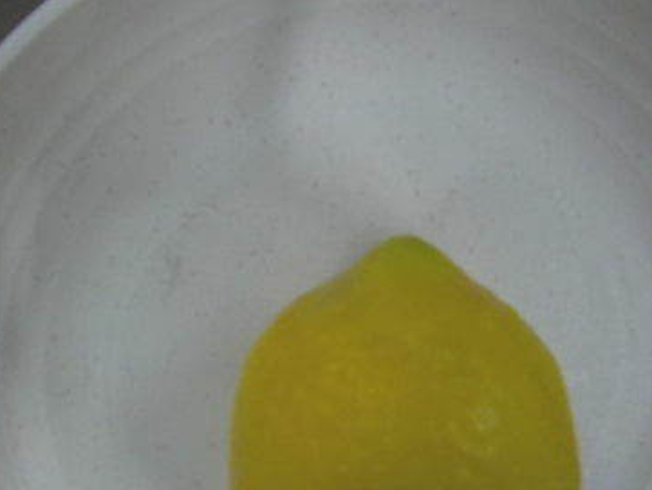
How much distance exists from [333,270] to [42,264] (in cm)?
5.9

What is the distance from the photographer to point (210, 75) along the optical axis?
0.16 meters

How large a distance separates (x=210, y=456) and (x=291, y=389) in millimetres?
62

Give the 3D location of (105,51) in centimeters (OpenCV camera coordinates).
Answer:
(-3.9, -3.4, 15.1)

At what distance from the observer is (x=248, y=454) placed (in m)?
0.13

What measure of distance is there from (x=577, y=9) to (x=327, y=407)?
0.09 metres

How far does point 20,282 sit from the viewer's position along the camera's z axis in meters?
0.17

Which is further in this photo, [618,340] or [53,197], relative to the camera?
[618,340]

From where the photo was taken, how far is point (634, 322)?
0.614 ft

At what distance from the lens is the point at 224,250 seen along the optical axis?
173 mm

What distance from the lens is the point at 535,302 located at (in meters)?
0.18

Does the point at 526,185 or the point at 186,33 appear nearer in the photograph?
the point at 186,33

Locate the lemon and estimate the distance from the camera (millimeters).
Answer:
(401, 469), 122 millimeters

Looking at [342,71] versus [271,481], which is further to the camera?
[342,71]

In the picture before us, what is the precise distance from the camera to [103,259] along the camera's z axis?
17.0 centimetres

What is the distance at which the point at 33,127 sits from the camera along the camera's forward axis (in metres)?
0.15

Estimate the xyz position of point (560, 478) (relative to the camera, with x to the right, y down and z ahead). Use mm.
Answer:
(37, 36, 129)

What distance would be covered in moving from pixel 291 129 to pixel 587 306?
0.250 feet

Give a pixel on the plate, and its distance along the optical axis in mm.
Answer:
[105, 304], 172 mm
